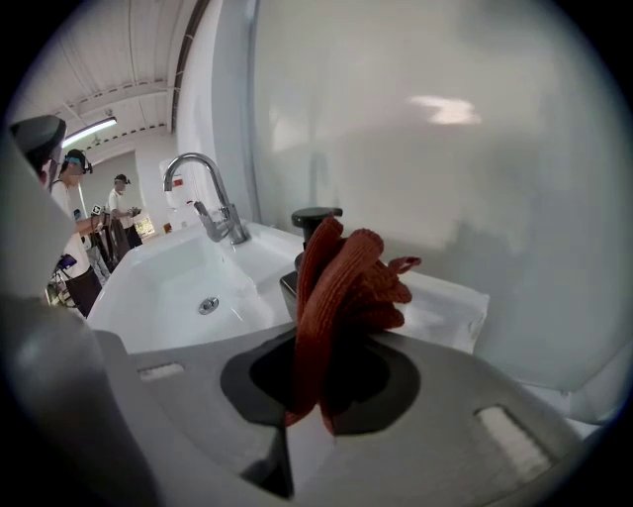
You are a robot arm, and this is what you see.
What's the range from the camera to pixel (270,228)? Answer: Depth: 364 millimeters.
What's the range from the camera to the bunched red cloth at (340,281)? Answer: Depth: 80 millimeters.
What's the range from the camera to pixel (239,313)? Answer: Depth: 347 millimeters.
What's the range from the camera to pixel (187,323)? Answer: Depth: 322 millimeters.
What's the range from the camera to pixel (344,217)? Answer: Depth: 388 millimeters.
